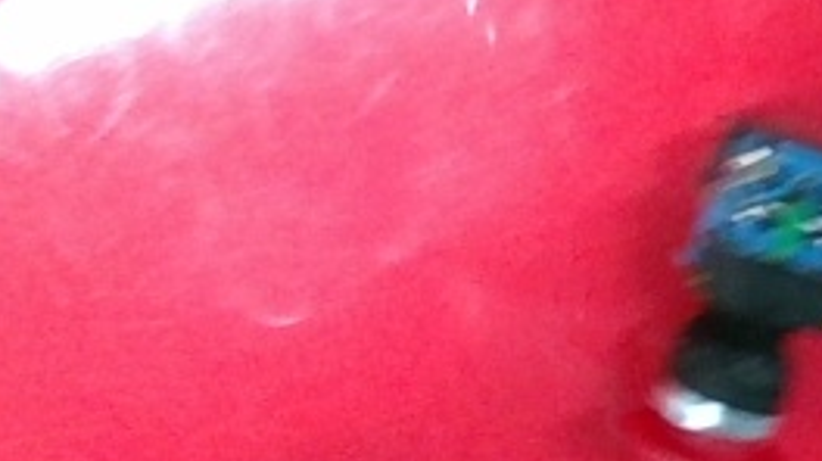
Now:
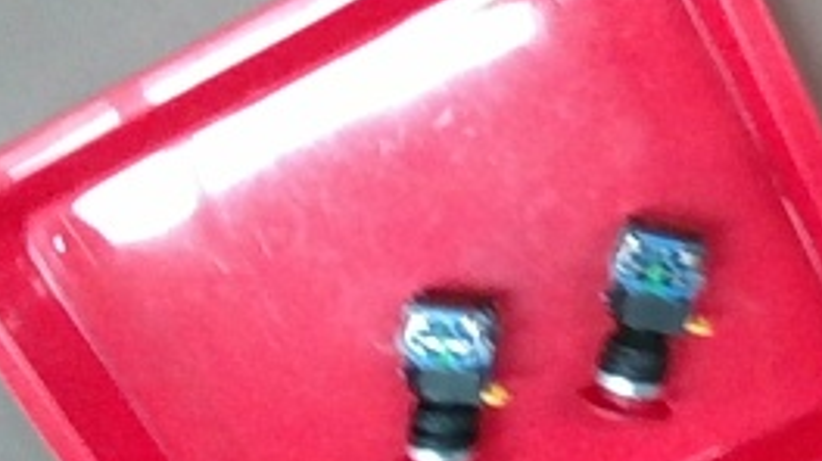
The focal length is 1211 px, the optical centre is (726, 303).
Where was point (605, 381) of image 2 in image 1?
[673, 404]
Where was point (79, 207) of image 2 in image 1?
out of view
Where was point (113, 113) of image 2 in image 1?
out of view
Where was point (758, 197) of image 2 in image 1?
out of view
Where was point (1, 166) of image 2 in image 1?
out of view
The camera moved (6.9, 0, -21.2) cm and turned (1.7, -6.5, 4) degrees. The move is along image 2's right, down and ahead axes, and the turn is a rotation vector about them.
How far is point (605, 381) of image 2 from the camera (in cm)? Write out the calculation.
In image 1: (673, 404)
Lens distortion: small
Corrected for the turn = (673, 404) rotated by (-1.7, 6.5, -4) degrees = (819, 439)
Parallax in x = 819 − 605 = 214 px
Pixels from centre = 819 − 726 = 93 px
Depth = (focal length × move right − pixels from centre × move ahead) / parallax = (1211 × 6.9 − 93 × (-21.2)) / 214 = (8355.9 − (-1971.6)) / 214 = 10327.5 / 214 = 48.3 cm
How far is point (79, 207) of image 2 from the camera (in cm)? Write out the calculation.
In image 1: out of view, so can't triangulate
Estimated depth ≈ 48.3 cm
